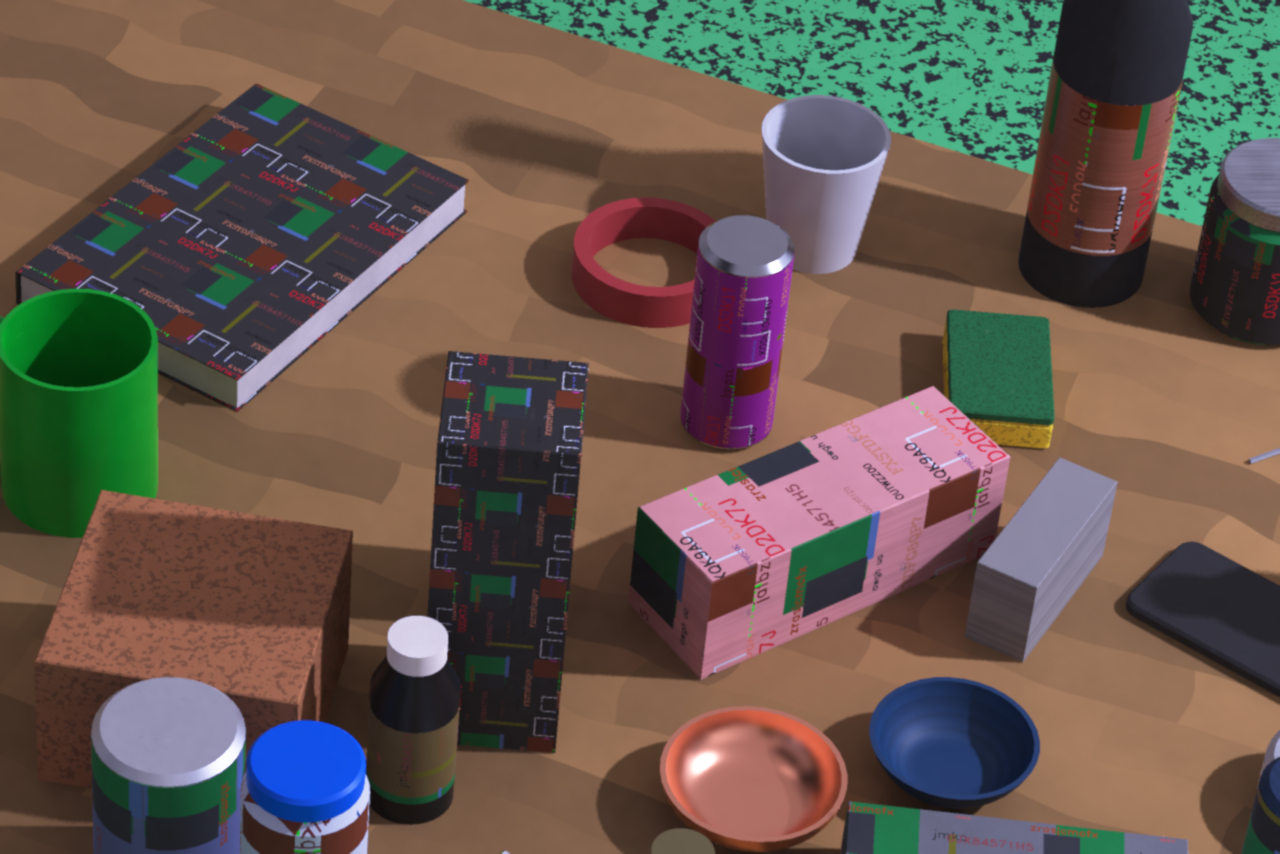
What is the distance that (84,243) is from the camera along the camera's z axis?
2.386m

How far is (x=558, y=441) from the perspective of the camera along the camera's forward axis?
2005mm

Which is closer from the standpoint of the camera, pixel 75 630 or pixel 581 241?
pixel 75 630

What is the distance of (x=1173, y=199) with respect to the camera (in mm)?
3688

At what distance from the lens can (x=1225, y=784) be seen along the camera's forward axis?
2156mm

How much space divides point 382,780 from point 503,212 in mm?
509

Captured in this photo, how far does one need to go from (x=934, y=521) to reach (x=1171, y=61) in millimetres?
319

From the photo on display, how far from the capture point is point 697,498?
7.175ft

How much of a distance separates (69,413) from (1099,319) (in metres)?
0.638

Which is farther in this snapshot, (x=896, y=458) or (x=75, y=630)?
(x=896, y=458)

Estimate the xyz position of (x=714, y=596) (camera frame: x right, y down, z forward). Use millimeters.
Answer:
(39, 89, 2146)

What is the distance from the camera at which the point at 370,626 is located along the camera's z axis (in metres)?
2.197

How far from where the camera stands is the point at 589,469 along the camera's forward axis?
7.567ft

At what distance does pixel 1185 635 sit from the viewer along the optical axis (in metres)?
2.229

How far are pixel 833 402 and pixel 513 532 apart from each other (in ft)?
1.247

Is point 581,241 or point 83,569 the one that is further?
point 581,241

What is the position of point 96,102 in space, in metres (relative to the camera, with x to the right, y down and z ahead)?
(-0.335, -0.200, 2.530)
